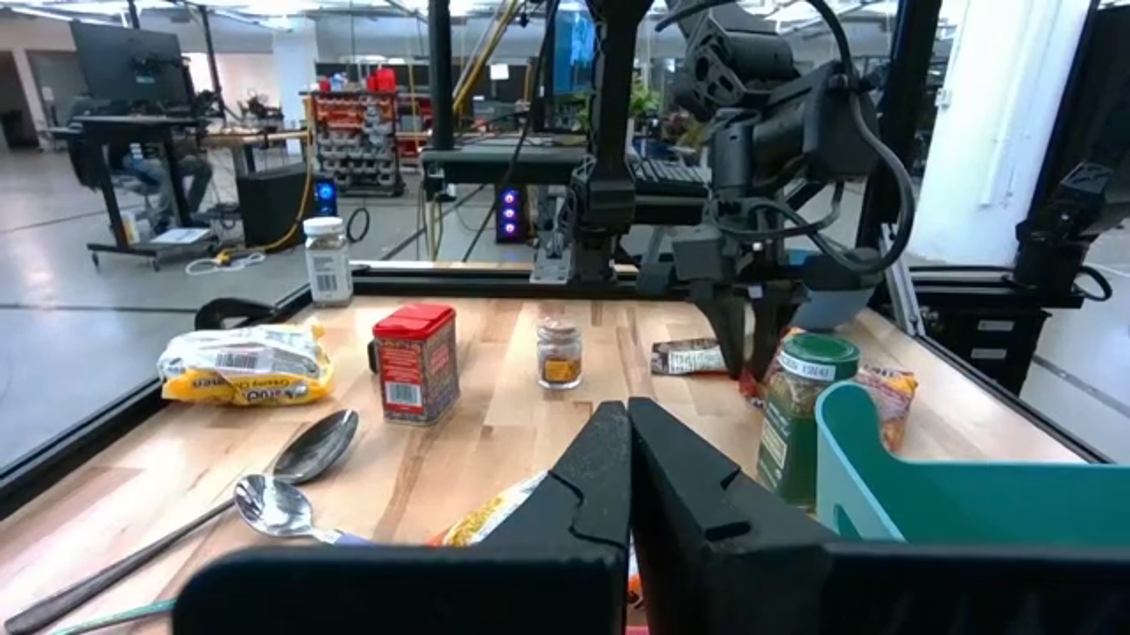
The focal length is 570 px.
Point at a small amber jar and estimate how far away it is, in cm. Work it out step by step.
Position in the image: (558, 334)
Endpoints: (559, 318), (559, 388)
Apparent size = 388 − 318 = 70 px
Real size ≈ 6.4 cm
Distance from the camera = focal length × real size ÷ apparent size = 570 × 6.4 ÷ 70 = 52.1 cm
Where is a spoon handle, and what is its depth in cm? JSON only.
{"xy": [48, 609], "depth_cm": 28.6}
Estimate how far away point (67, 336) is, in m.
2.889
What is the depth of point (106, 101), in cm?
355.8
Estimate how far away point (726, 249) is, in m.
0.423
